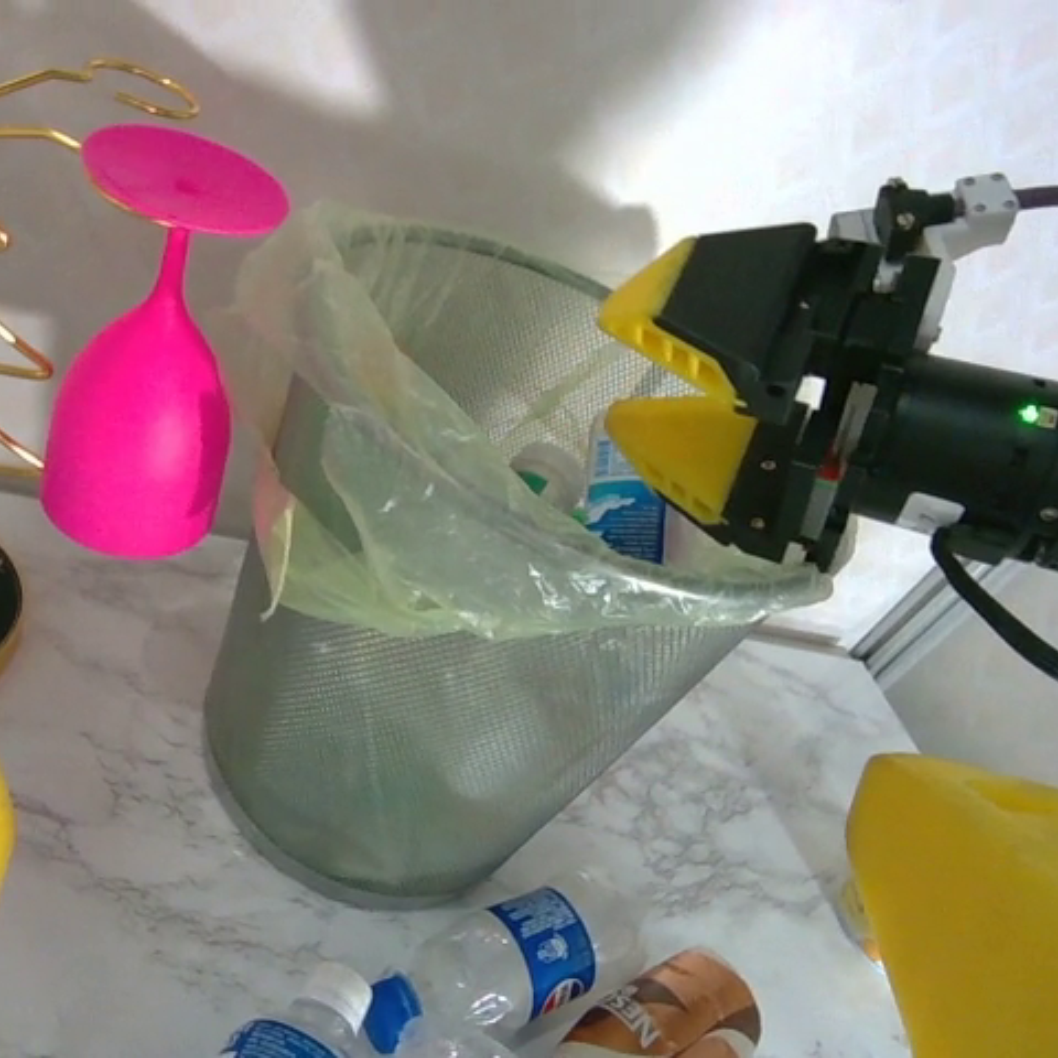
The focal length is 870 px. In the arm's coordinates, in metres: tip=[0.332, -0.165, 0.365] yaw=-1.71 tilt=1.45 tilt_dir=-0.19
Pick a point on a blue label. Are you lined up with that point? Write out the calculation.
Blue label: at (552, 937)
Spot straight below the gripper: below the picture
Error right in the picture: about 0.188 m
Error up in the picture: about 0.158 m
Picture right, in the arm's axes = (cos(yaw), sin(yaw)) = (cos(-1.71), sin(-1.71)) = (-0.139, -0.990)
Picture up, in the arm's axes = (-sin(yaw), cos(yaw)) = (0.990, -0.139)
Move = error right * picture right + error up * picture up = 0.188 * (-0.139, -0.990) + 0.158 * (0.990, -0.139) = (0.130, -0.208) m
New position = tip + move = (0.332, -0.165) + (0.130, -0.208) = (0.462, -0.373) m
Length of the move = sqrt(0.130^2 + (-0.208)^2) = 0.245 m
Lined up (within 0.02 m)? 0.245 >= 0.02, so no
